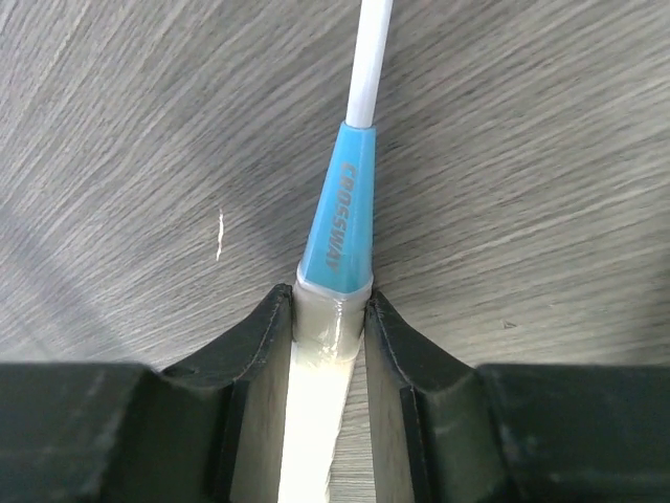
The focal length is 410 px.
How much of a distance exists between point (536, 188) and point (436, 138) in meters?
0.030

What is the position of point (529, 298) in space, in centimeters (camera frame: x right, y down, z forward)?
(6.0, 1.5, 12.6)

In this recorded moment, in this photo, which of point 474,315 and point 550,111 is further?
point 474,315

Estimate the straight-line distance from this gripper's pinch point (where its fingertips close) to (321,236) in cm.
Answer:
3.3

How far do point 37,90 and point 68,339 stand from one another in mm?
176

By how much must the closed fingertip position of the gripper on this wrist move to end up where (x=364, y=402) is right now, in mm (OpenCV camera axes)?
(15, 50, 33)

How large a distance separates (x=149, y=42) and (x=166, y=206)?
63mm

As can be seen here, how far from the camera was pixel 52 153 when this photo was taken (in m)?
0.187

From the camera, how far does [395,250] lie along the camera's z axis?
13.8 cm

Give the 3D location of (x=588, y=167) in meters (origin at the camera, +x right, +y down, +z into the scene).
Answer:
(0.064, -0.021, 0.103)

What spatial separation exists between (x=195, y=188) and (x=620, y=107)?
0.455 ft

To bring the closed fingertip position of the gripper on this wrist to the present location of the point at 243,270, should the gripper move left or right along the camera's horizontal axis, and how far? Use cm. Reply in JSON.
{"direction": "left", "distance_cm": 3.6}

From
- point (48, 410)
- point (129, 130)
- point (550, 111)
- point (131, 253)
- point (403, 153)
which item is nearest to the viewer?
point (48, 410)

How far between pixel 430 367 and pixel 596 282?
68 mm

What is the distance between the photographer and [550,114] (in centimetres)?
10.0

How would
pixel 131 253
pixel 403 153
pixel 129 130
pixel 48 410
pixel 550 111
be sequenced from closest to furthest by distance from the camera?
pixel 48 410 < pixel 550 111 < pixel 403 153 < pixel 129 130 < pixel 131 253

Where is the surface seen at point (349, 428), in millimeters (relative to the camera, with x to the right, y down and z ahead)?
(6, 85, 196)

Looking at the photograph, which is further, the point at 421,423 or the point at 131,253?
the point at 131,253

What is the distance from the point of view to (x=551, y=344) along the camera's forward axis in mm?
131

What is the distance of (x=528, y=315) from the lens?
129 millimetres

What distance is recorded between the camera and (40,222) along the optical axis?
220 mm

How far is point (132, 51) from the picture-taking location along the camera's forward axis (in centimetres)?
14.2

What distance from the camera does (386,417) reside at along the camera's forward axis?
3.02 inches

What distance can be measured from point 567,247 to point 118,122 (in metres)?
0.166

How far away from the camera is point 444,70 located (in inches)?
4.15

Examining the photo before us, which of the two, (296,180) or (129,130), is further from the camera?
(129,130)

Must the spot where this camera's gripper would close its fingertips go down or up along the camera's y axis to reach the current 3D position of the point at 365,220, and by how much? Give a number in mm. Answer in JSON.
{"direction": "up", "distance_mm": 27}
